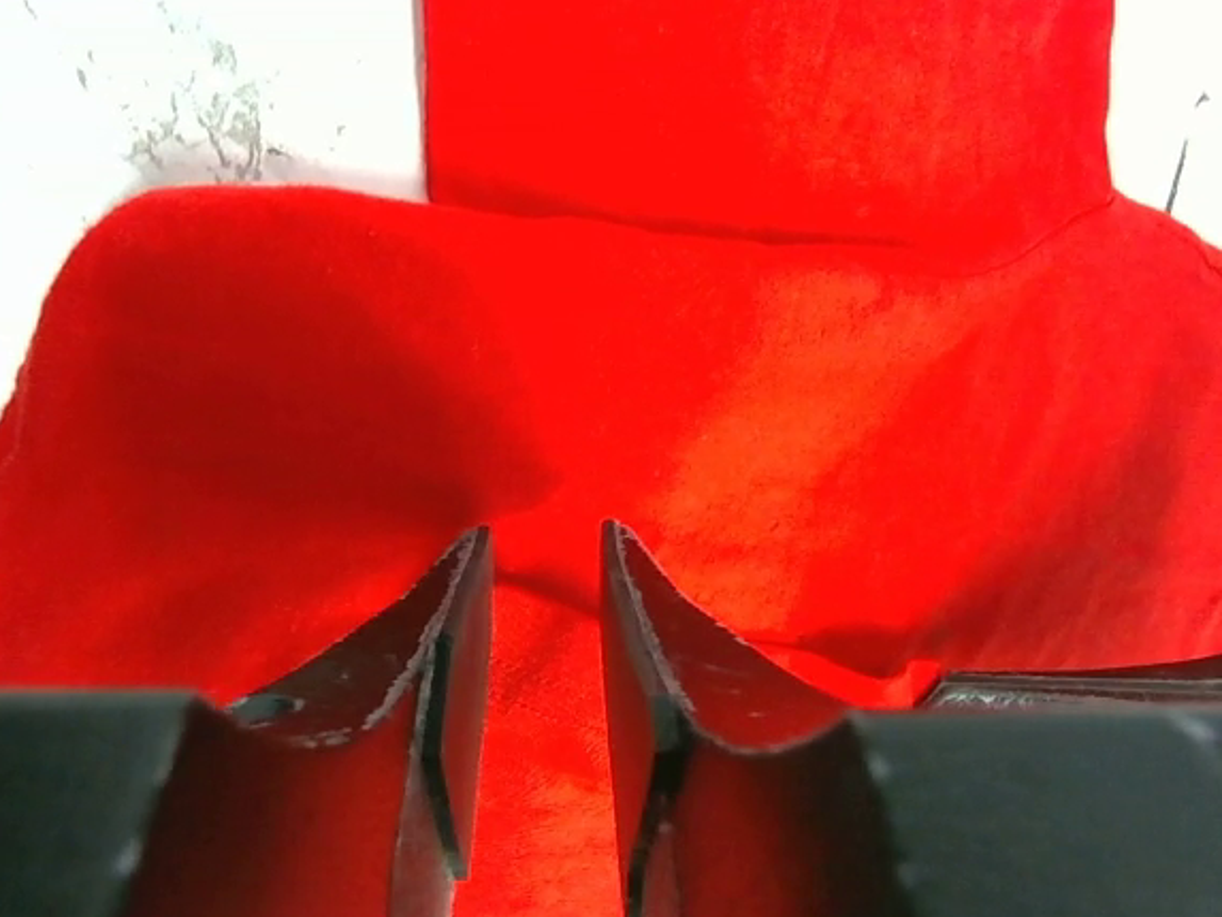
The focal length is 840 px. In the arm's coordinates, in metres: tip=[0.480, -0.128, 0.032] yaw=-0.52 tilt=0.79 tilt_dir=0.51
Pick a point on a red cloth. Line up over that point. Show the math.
Red cloth: at (845, 329)
Where the gripper would land: (516, 527)
Offset right in the picture ≈ 0.075 m
Offset up in the picture ≈ 0.035 m
Picture right, in the arm's axes = (cos(yaw), sin(yaw)) = (cos(-0.52), sin(-0.52)) = (0.868, -0.497)
Picture up, in the arm's axes = (-sin(yaw), cos(yaw)) = (0.497, 0.868)
Move = offset right · picture right + offset up · picture up = 0.075 · (0.868, -0.497) + 0.035 · (0.497, 0.868) = (0.082, -0.007) m
Target = tip + move = (0.480, -0.128) + (0.082, -0.007) = (0.562, -0.135) m
Length of the move = √(0.082² + (-0.007)²) = 0.082 m
Lined up before the move (within 0.02 m)? 0.082 ≥ 0.02, so no
